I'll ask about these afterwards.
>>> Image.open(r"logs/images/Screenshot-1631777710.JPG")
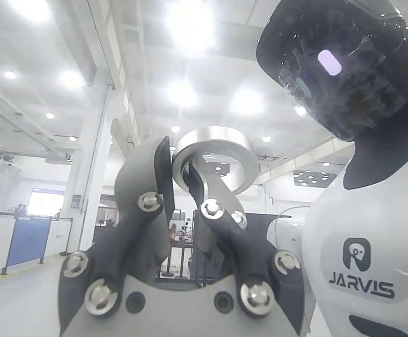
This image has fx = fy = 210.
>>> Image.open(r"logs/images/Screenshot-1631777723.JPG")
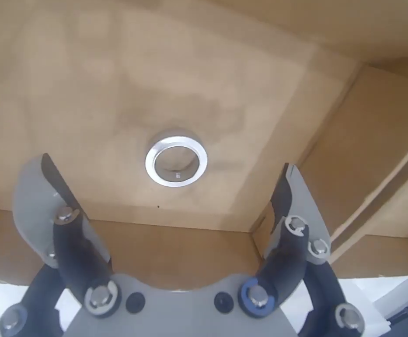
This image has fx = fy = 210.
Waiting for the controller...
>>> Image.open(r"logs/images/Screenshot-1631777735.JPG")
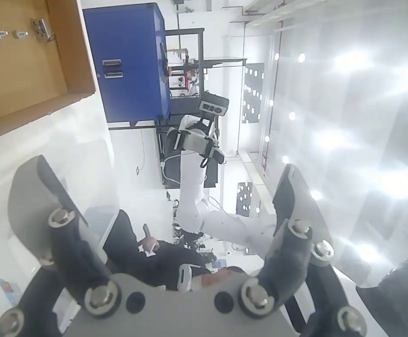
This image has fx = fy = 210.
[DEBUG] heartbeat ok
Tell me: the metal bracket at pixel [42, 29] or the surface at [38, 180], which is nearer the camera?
Of the metal bracket at pixel [42, 29] and the surface at [38, 180], the one in front from the camera's view is the surface at [38, 180].
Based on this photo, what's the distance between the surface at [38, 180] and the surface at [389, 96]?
The straight-line distance between the surface at [38, 180] and the surface at [389, 96] is 20.7 ft.
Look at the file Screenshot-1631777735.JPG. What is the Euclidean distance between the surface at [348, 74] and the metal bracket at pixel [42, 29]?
Between the surface at [348, 74] and the metal bracket at pixel [42, 29], the distance is 22.6 ft.
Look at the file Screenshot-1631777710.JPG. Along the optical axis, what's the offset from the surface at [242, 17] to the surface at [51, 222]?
The depth gap between the surface at [242, 17] and the farther surface at [51, 222] is 2.9 ft.
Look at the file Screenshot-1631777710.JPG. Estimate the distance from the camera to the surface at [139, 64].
The distance from the camera to the surface at [139, 64] is 17.3 ft.
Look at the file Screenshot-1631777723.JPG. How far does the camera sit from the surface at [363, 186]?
The surface at [363, 186] appears at a camera distance of 0.5 ft.
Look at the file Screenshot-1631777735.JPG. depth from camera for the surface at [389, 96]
By my estimate, the surface at [389, 96] is 15.1 ft from the camera.
